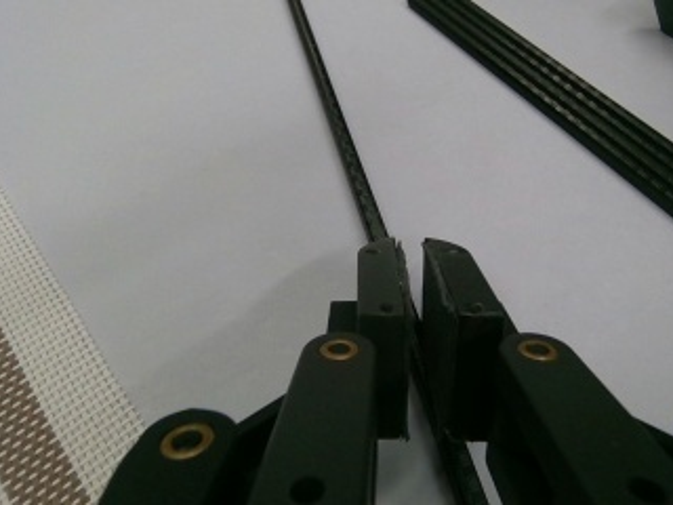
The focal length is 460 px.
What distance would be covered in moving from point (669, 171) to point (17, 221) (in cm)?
18.4

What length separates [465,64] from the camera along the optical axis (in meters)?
0.15

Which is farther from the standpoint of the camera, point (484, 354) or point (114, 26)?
point (114, 26)

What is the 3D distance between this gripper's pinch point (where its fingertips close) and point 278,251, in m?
0.04

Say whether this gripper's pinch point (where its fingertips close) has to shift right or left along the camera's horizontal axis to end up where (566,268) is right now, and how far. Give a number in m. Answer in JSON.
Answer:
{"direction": "right", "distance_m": 0.045}

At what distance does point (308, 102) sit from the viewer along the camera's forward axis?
0.475 feet

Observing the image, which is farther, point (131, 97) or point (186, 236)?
point (131, 97)

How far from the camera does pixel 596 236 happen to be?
12.5cm

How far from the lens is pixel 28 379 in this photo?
4.12 inches

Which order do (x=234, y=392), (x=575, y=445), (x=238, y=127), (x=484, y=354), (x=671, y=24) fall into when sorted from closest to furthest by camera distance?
(x=575, y=445), (x=484, y=354), (x=234, y=392), (x=238, y=127), (x=671, y=24)

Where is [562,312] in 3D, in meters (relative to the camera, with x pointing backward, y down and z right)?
(-0.114, 0.016, 0.059)

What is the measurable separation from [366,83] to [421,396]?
4.08 inches

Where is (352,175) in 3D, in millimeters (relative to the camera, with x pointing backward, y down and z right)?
(-132, -22, 5)

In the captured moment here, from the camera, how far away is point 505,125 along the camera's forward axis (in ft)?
0.47

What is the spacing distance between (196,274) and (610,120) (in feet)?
0.44

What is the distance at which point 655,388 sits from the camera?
0.347 ft

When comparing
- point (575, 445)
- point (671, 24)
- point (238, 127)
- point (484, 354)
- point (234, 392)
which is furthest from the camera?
point (671, 24)

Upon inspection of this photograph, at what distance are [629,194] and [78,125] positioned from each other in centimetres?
16.5

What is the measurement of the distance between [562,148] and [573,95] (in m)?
0.02

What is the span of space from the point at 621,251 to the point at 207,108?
12.9cm

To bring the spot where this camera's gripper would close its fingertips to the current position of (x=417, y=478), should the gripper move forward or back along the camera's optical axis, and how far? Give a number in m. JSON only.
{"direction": "back", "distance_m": 0.021}

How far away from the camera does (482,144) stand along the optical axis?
0.455 feet

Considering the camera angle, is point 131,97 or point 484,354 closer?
point 484,354

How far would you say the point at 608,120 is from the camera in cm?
14.0

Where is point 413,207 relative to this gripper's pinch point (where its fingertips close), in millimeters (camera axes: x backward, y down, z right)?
(-15, -20, 4)

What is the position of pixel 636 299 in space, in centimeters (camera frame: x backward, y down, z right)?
(-11.6, 1.3, 8.1)

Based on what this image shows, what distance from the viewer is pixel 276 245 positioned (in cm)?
12.1
